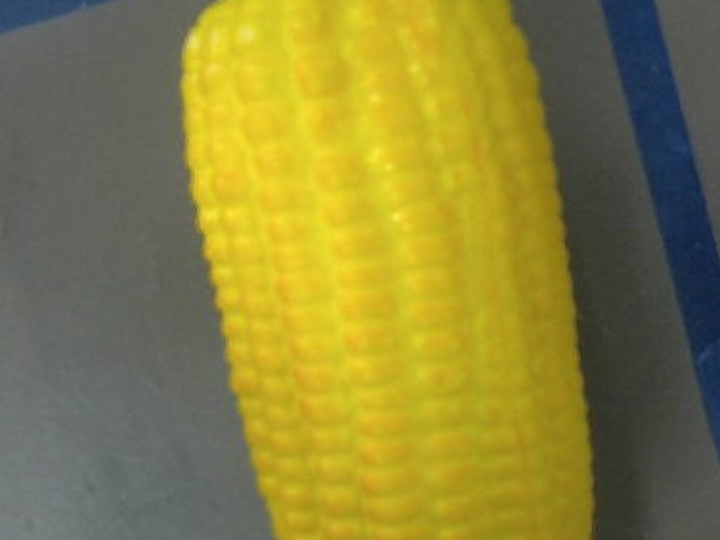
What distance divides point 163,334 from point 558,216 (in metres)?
0.09

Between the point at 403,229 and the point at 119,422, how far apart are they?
9.0 centimetres

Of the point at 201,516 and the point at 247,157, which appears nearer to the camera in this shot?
the point at 247,157

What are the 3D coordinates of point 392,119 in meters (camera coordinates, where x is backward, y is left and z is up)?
(-0.113, -0.004, 0.019)

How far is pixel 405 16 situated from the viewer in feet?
0.38

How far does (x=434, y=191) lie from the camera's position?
0.372ft

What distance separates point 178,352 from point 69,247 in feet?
0.10

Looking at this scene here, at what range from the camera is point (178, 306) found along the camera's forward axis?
174mm

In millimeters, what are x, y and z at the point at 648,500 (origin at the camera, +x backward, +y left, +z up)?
(-180, -59, -47)

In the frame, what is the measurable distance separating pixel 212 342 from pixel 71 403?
0.03 metres

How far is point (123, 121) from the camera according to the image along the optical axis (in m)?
0.17

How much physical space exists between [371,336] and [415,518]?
0.03 m

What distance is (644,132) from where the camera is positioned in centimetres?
17.2

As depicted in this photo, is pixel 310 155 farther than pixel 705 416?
No

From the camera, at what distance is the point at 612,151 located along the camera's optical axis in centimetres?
17.2

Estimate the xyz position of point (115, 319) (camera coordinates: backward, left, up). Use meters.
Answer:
(-0.175, 0.048, -0.010)

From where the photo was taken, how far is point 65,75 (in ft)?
0.56

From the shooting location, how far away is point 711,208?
0.17m

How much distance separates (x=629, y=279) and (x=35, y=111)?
0.391ft

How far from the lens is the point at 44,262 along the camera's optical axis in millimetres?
173
